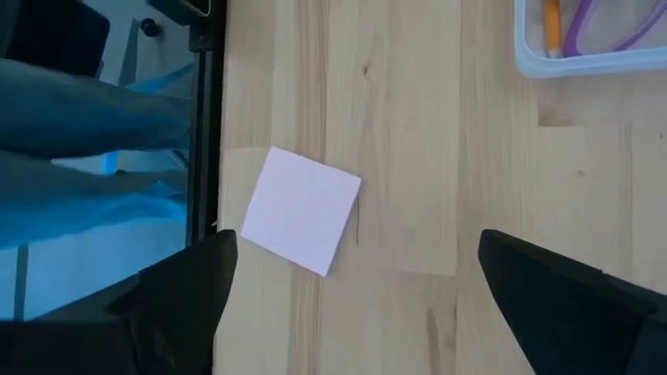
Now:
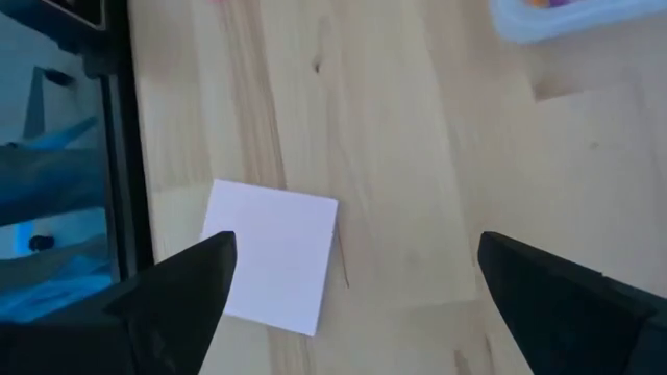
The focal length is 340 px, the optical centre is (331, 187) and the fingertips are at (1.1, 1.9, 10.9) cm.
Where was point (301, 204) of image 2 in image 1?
[332, 177]
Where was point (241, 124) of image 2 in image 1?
[299, 105]
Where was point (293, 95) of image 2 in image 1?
[343, 89]
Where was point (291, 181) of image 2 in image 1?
[329, 157]
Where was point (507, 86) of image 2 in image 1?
[517, 111]
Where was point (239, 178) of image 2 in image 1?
[290, 148]
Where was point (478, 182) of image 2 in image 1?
[477, 184]
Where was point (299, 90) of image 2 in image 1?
[348, 86]
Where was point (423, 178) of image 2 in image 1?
[432, 173]
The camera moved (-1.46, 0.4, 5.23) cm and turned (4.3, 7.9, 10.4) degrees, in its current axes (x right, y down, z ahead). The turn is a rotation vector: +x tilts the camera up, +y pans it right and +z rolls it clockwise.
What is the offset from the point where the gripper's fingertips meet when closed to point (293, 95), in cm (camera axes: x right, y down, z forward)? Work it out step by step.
Match in image 1: (343, 89)
Lens distortion: small
Corrected for the turn = (343, 89) rotated by (-4.3, -7.9, -10.4) degrees = (281, 119)
Parallax in y = 119 - 95 = 24 px
Pixels from centre = 119 - 187 = -68 px
Depth = (focal length · move down - pixels from centre · move ahead) / parallax = (340 · 0.4 - (-68) · 5.23) / 24 = (136 - (-355.64)) / 24 = 491.64 / 24 = 20.5 cm
Right of the camera = (x - centre x) · depth / focal length = (293 - 331) · 20.5 / 340 = -2.3 cm
Down from the camera = (y - centre y) · depth / focal length = (95 - 187) · 20.5 / 340 = -5.5 cm
From the fingertips = (right, down, depth) - fingertips = (-2.3, -5.5, 20.5) - (1.1, 1.9, 10.9) = (-3.4, -7.4, 9.6) cm
Would the fingertips close on that exact spot? no
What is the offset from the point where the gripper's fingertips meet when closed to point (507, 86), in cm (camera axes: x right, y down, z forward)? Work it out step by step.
Match in image 1: (517, 111)
Lens distortion: small
Corrected for the turn = (517, 111) rotated by (-4.3, -7.9, -10.4) degrees = (445, 115)
Parallax in x = 445 - 507 = -62 px
Pixels from centre = 445 - 331 = 114 px
Depth = (focal length · move right - pixels from centre · move ahead) / parallax = (340 · (-1.46) - 114 · 5.23) / (-62) = (-496.4 - 596.22) / (-62) = -1092.62 / (-62) = 17.6 cm
Right of the camera = (x - centre x) · depth / focal length = (507 - 331) · 17.6 / 340 = 9.1 cm
Down from the camera = (y - centre y) · depth / focal length = (86 - 187) · 17.6 / 340 = -5.2 cm
From the fingertips = (right, down, depth) - fingertips = (9.1, -5.2, 17.6) - (1.1, 1.9, 10.9) = (8.0, -7.1, 6.7) cm
Would the fingertips close on that exact spot? no
